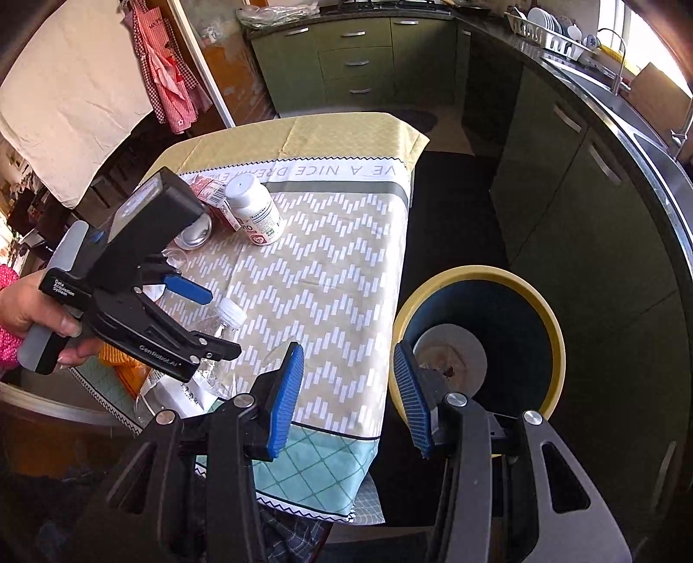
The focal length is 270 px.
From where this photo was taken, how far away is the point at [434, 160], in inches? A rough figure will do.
51
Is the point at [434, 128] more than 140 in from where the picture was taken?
no
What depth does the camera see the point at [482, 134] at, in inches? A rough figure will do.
41
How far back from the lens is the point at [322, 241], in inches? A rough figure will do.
12
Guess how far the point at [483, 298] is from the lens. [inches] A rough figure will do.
13
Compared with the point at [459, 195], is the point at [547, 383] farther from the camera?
no
